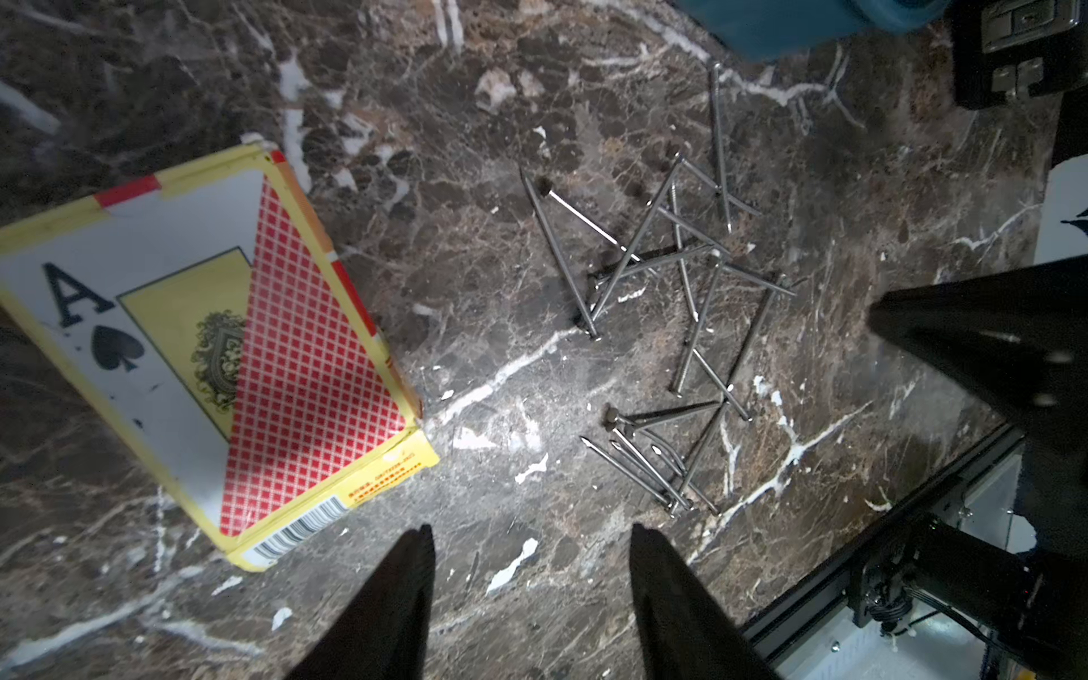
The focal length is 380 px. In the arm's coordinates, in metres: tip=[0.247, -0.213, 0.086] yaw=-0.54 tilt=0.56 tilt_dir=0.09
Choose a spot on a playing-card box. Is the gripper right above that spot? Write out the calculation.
Playing-card box: pixel (175, 287)
Where the gripper would land: (456, 435)
Gap right in the picture ~ -0.078 m
Gap up in the picture ~ 0.060 m
Picture right, in the arm's axes = (cos(yaw), sin(yaw)) = (cos(-0.54), sin(-0.54)) = (0.858, -0.514)
Picture up, in the arm's axes = (-sin(yaw), cos(yaw)) = (0.514, 0.858)
Move = gap right * picture right + gap up * picture up = -0.078 * (0.858, -0.514) + 0.060 * (0.514, 0.858) = (-0.036, 0.092) m
Goal = tip + move = (0.247, -0.213) + (-0.036, 0.092) = (0.211, -0.121) m
Distance to move = sqrt((-0.036)**2 + 0.092**2) = 0.099 m
Lined up (within 0.02 m)? 0.099 >= 0.02, so no
